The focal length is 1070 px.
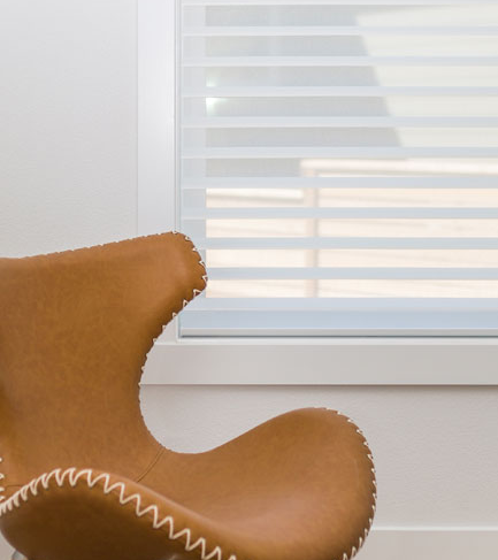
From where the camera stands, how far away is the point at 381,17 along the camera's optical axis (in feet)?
7.57

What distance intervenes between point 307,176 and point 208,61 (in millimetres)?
325

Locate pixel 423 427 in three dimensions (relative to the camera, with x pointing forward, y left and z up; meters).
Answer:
(2.33, -0.38, -0.32)

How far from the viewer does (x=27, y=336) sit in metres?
1.88

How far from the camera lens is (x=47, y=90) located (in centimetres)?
229

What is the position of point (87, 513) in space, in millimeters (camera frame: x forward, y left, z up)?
(1461, 219, -318)

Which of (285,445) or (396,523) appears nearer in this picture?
(285,445)

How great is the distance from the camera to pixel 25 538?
5.08ft

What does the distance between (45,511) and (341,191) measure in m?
1.11

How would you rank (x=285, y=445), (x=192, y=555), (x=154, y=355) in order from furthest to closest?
(x=154, y=355)
(x=285, y=445)
(x=192, y=555)

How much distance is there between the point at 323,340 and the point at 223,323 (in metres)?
0.22

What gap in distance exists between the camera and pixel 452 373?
2299mm

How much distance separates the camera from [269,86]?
7.61 feet

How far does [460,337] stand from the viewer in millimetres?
2347

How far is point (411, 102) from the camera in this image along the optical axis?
7.62 ft

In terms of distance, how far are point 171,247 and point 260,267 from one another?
1.23ft

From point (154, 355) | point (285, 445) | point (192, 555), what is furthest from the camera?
point (154, 355)

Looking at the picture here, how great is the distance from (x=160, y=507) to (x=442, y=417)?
1.01 meters

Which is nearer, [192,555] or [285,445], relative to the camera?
[192,555]

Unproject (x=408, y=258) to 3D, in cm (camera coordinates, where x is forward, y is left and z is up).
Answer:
(234, -35, 5)

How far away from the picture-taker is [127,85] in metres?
2.29

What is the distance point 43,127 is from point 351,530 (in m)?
1.12

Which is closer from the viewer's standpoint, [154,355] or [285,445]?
[285,445]
